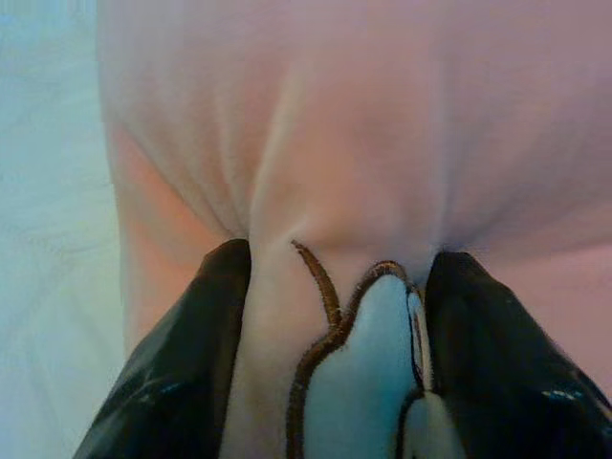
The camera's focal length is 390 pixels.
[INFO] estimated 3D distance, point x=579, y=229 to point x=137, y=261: 13 cm
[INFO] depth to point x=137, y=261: 13 cm
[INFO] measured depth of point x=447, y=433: 7 cm
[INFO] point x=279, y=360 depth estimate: 7 cm
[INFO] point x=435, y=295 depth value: 8 cm
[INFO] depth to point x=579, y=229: 10 cm
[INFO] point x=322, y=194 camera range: 7 cm
